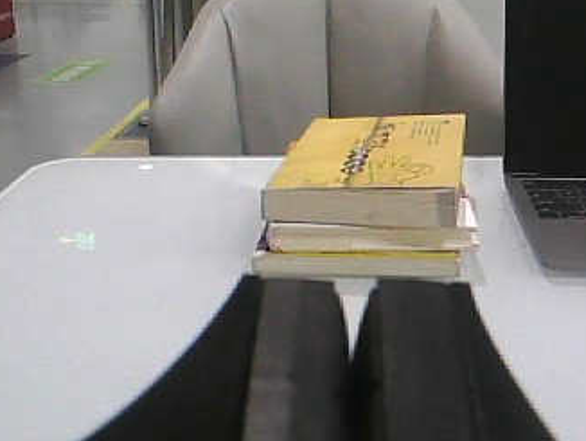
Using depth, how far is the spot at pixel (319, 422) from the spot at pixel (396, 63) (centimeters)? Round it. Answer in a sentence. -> The spot at pixel (319, 422) and the spot at pixel (396, 63) are 109 cm apart.
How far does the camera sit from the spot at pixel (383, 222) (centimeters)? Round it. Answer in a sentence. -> The depth of the spot at pixel (383, 222) is 64 cm.
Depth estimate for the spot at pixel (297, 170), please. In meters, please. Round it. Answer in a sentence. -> The spot at pixel (297, 170) is at a depth of 0.69 m.
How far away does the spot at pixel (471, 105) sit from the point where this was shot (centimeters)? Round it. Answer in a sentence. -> The spot at pixel (471, 105) appears at a camera distance of 105 cm.
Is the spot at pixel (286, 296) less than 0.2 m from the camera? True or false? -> true
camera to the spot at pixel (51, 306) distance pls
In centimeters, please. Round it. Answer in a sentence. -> The distance from the camera to the spot at pixel (51, 306) is 62 cm.
